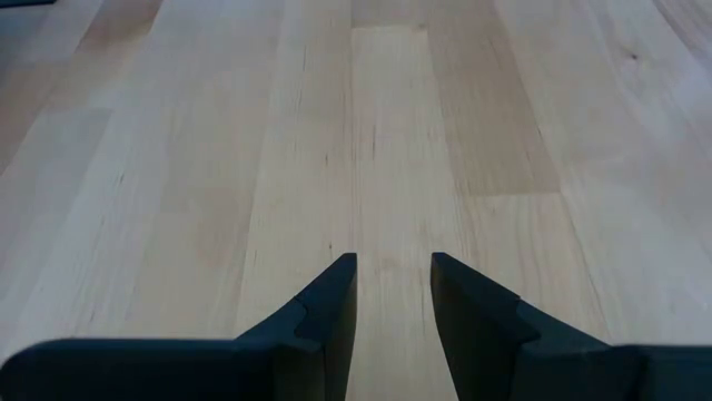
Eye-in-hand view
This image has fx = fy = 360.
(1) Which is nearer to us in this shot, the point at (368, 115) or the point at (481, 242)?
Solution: the point at (481, 242)
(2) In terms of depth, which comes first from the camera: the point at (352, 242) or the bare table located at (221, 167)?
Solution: the point at (352, 242)
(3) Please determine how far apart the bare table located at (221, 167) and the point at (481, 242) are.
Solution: ~12.9 centimeters
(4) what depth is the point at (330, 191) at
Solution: ~17.0 centimeters
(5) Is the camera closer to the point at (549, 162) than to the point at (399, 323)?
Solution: no
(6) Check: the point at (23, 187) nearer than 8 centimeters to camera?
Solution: no
